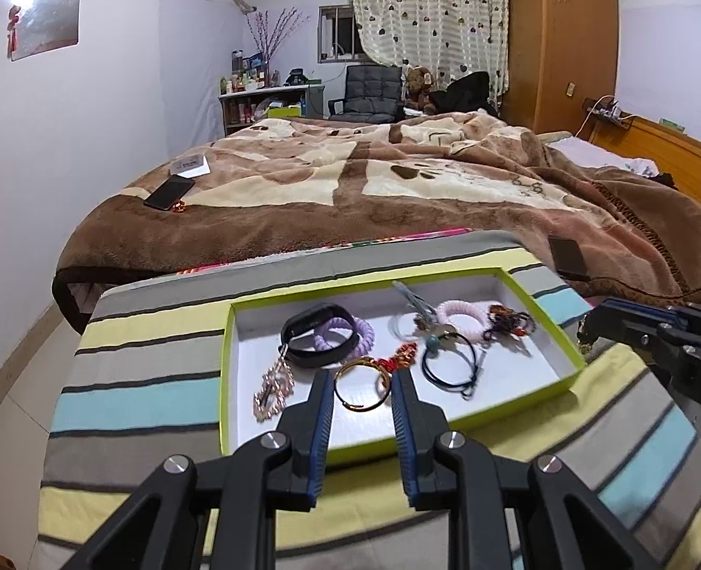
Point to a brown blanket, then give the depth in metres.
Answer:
(366, 181), 0.801 metres

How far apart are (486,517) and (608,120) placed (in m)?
2.040

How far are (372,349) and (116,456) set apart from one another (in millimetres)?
234

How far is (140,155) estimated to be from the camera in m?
1.427

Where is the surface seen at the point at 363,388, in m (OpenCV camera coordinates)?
(0.010, 0.079, 0.239)

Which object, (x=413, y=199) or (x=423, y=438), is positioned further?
(x=413, y=199)

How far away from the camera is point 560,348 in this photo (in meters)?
0.239

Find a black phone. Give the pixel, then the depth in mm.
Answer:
[568, 257], 549 mm

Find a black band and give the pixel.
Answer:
[316,331]

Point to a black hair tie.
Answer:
[452,362]

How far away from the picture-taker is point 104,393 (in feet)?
0.715

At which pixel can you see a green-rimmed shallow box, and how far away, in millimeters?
(573,357), 221 millimeters

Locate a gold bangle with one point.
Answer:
[360,388]

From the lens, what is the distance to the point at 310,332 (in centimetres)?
28.8

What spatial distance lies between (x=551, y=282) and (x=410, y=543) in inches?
13.27

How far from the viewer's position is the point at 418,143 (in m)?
1.160

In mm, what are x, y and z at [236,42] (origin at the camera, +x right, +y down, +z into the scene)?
(-966, -2024, 2009)

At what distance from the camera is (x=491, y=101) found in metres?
2.068

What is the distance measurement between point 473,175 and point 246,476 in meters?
0.991

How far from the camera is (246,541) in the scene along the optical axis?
0.043 m

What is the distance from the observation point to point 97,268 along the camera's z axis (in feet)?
1.796

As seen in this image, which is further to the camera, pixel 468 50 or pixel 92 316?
pixel 468 50

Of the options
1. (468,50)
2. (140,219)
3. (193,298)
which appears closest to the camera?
(193,298)
